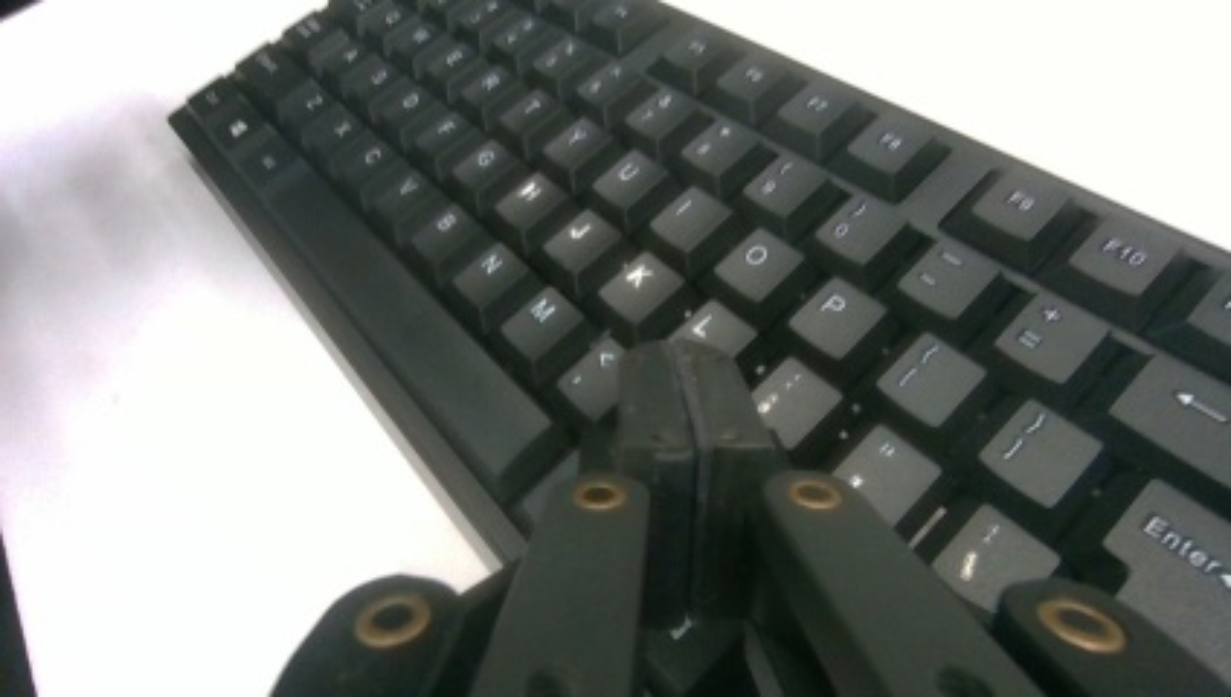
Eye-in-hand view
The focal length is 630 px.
Input: I'd like to know the width of the space bar.
Output: 1.6 cm
Input: depth of the space bar
a: 12.1 cm
b: 17.4 cm
c: 8.4 cm
Output: a
